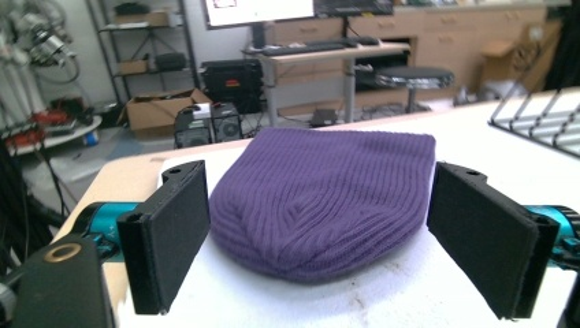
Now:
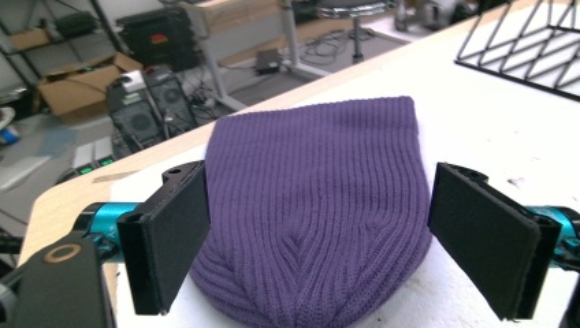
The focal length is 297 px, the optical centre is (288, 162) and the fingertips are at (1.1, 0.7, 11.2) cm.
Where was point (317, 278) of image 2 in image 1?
[307, 232]
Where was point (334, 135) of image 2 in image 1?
[356, 152]
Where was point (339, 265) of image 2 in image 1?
[328, 227]
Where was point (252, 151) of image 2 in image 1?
[283, 152]
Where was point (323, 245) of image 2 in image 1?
[320, 215]
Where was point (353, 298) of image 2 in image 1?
[332, 249]
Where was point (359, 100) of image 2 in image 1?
[385, 132]
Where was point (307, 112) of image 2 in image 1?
[338, 135]
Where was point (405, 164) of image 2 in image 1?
[411, 179]
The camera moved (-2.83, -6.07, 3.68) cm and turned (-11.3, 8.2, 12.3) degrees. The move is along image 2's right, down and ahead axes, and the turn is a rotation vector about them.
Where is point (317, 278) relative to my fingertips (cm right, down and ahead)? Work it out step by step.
Same point in image 1: (307, 232)
Lens distortion: small
Corrected for the turn = (307, 232) rotated by (11.3, -8.2, -12.3) degrees = (273, 171)
Shift in y = 171 - 278 = -107 px
Pixels from centre = 171 - 162 = 9 px
Depth = (focal length × move down - pixels from centre × move ahead) / shift = (297 × (-6.07) - 9 × 3.68) / (-107) = (-1802.79 - 33.12) / (-107) = -1835.91 / (-107) = 17.2 cm
Right of the camera = (x - centre x) × depth / focal length = (317 - 288) × 17.2 / 297 = 1.7 cm
Down from the camera = (y - centre y) × depth / focal length = (278 - 162) × 17.2 / 297 = 6.7 cm
From the fingertips = (right, down, depth) - fingertips = (1.7, 6.7, 17.2) - (1.1, 0.7, 11.2) = (0.6, 6.0, 6.0) cm
Would closing now pinch that exact spot? no
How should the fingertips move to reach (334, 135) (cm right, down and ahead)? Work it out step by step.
Same point in image 1: (356, 152)
Lens distortion: small
Corrected for the turn = (356, 152) rotated by (11.3, -8.2, -12.3) degrees = (304, 83)
Shift in y = 83 - 135 = -52 px
Pixels from centre = 83 - 162 = -79 px
Depth = (focal length × move down - pixels from centre × move ahead) / shift = (297 × (-6.07) - (-79) × 3.68) / (-52) = (-1802.79 - (-290.72)) / (-52) = -1512.07 / (-52) = 29.1 cm
Right of the camera = (x - centre x) × depth / focal length = (334 - 288) × 29.1 / 297 = 4.5 cm
Down from the camera = (y - centre y) × depth / focal length = (135 - 162) × 29.1 / 297 = -2.6 cm
From the fingertips = (right, down, depth) - fingertips = (4.5, -2.6, 29.1) - (1.1, 0.7, 11.2) = (3.4, -3.3, 17.9) cm
Would closing now pinch that exact spot? no
